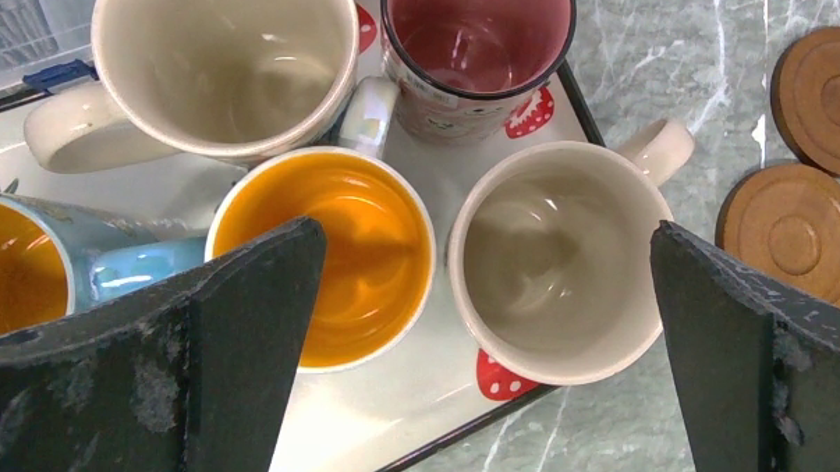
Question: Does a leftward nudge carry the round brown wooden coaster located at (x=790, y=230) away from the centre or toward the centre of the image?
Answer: toward the centre

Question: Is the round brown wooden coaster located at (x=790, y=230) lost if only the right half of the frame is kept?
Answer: no

